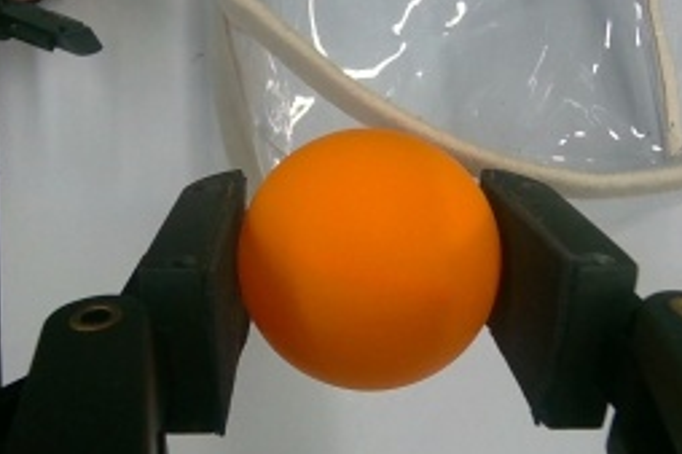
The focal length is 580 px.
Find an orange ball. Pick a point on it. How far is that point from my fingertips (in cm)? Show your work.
Where the fingertips would meet: at (366, 275), depth: about 11.2 cm
Orange ball: at (366, 237), depth: about 8.9 cm
Ahead = object depth - fingertip depth = 8.9 - 11.2 = -2.3 cm
Right of the fingertips: about -0.2 cm
Down from the fingertips: about -0.7 cm
Total distance = sqrt(ahead^2 + right^2 + down^2) = sqrt((-2.3)^2 + (-0.2)^2 + (-0.7)^2) = 2.4 cm
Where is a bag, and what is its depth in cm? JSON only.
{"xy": [621, 49], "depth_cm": 32.6}
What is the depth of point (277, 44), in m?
0.120
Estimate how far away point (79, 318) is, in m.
0.076
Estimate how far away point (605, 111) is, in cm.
32.1
